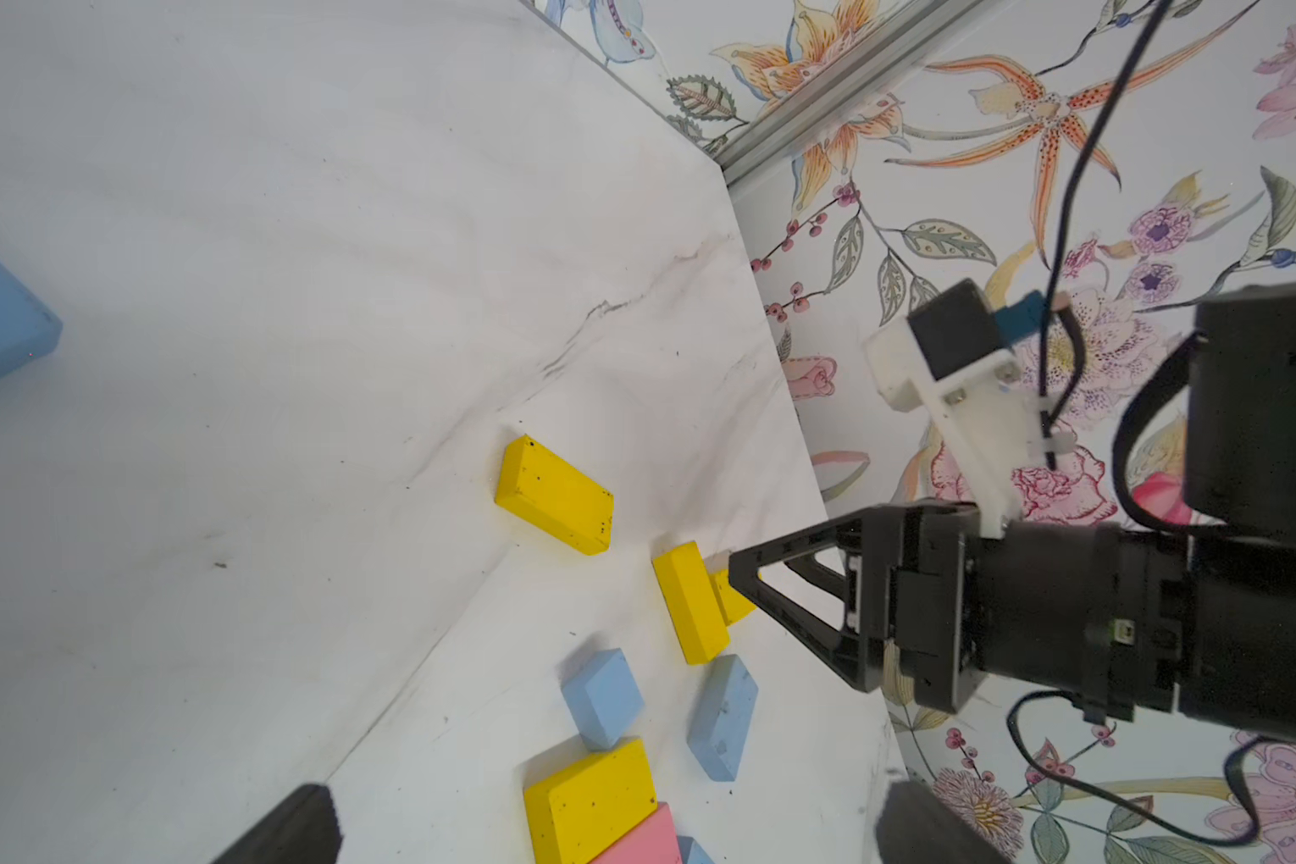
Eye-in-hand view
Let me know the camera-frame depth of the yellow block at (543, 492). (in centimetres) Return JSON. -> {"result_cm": 25.5}
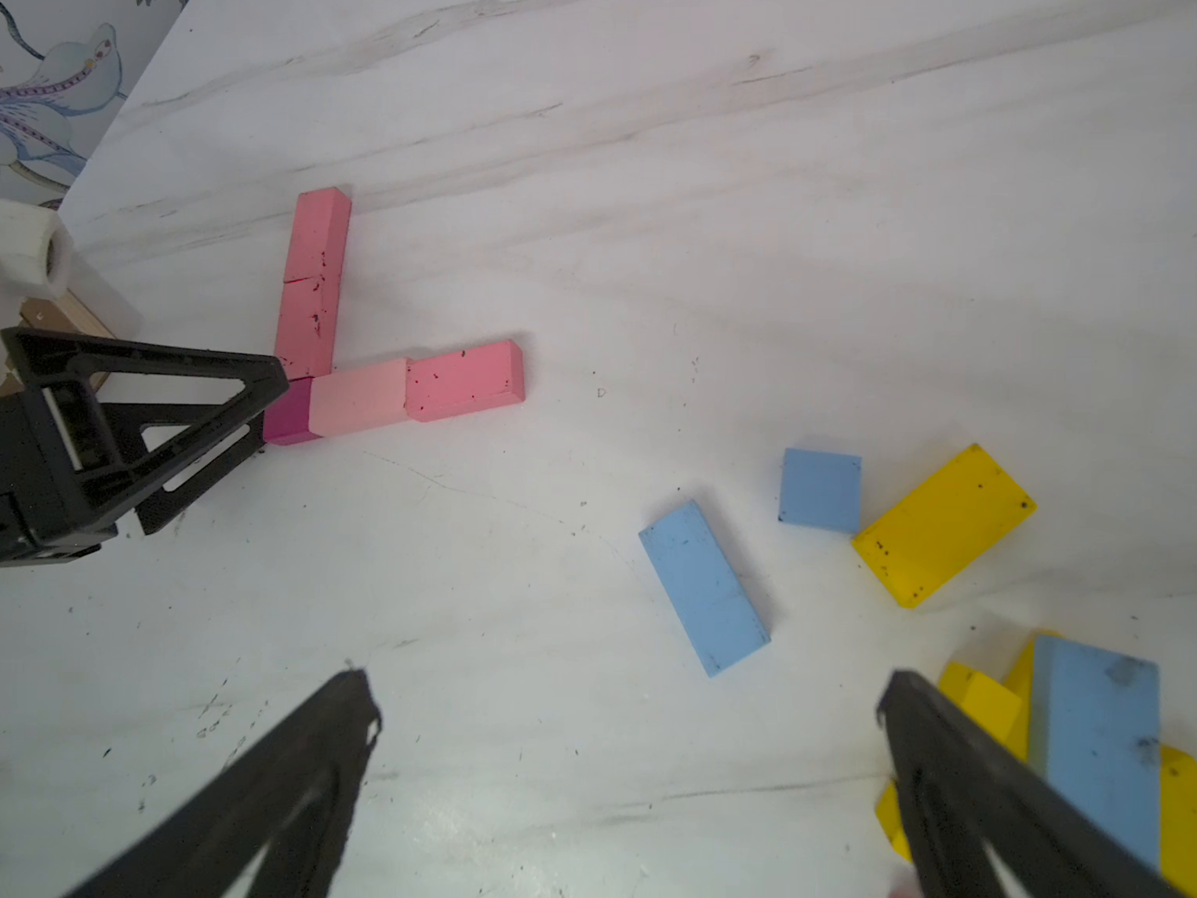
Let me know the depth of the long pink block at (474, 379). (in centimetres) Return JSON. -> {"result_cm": 27.0}
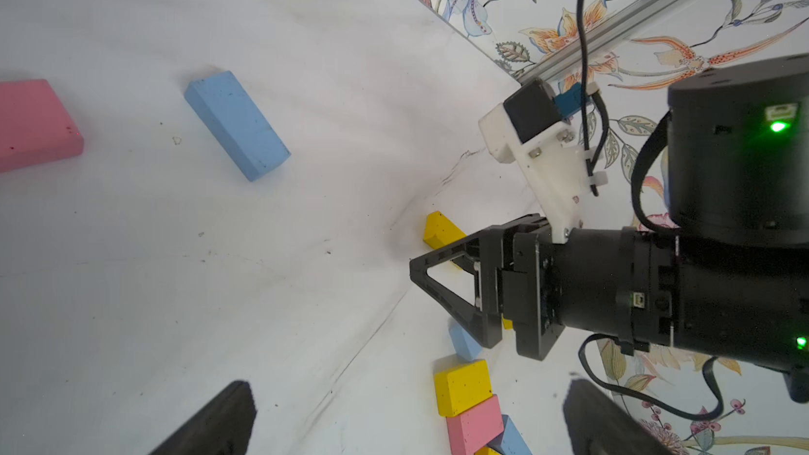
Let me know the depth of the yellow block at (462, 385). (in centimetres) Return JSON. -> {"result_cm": 27.2}
